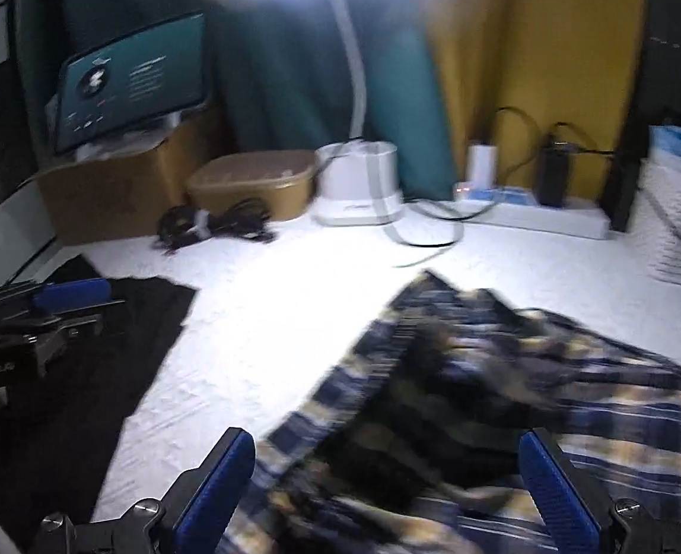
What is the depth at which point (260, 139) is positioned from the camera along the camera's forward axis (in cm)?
49.2

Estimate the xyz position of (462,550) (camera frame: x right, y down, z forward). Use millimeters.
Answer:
(52, 122, 124)

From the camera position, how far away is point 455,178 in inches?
16.82

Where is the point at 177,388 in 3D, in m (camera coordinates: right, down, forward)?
(-0.126, 0.079, 0.249)

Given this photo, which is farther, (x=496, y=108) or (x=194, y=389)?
(x=496, y=108)

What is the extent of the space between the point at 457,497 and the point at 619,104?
1.353 feet

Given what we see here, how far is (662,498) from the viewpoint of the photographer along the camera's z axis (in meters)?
0.10

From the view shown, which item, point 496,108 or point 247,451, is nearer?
point 247,451

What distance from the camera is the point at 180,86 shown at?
391 millimetres

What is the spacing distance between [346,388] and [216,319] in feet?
0.48

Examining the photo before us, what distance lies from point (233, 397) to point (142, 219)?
0.31 m

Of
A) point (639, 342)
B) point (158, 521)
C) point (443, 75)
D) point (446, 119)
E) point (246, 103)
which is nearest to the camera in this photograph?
point (158, 521)

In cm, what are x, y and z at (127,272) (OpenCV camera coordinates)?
(-25.7, -1.5, 38.7)

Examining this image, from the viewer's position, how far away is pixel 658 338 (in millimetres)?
224

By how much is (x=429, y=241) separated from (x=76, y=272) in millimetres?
406

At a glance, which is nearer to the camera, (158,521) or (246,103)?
(158,521)

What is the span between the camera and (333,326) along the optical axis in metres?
0.29

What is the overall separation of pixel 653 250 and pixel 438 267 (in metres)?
0.25

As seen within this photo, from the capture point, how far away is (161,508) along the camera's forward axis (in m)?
0.07

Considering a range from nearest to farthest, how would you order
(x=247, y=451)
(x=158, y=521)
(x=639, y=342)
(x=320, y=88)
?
(x=158, y=521) < (x=247, y=451) < (x=639, y=342) < (x=320, y=88)

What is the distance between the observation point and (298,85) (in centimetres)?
40.9

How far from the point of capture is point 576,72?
0.941 ft

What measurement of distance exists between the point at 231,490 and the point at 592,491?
9.8 centimetres
